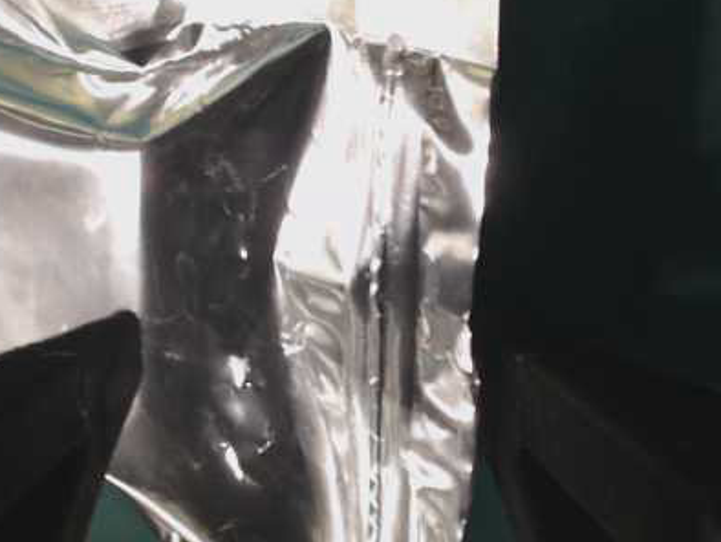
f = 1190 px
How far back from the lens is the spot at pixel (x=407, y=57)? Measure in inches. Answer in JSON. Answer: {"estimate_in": 5.8}
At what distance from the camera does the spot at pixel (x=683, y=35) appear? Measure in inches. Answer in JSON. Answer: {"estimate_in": 5.3}
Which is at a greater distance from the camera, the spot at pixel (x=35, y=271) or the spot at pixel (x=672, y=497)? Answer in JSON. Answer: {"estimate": "spot at pixel (x=35, y=271)"}
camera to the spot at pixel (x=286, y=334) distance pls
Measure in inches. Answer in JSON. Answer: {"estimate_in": 7.1}
